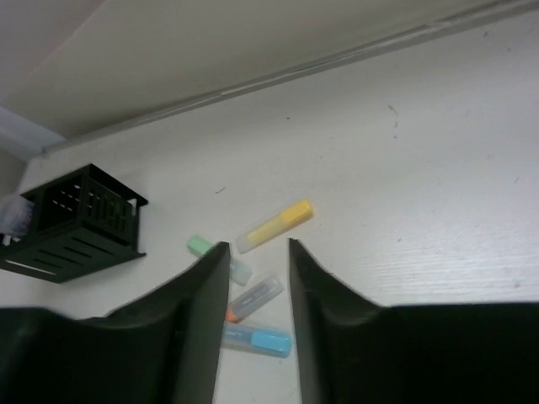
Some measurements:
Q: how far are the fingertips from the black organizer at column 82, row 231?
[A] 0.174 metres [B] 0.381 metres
[B]
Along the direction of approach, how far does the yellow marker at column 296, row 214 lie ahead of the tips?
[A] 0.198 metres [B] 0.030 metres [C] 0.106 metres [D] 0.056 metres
[A]
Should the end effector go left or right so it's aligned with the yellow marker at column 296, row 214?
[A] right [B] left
[A]
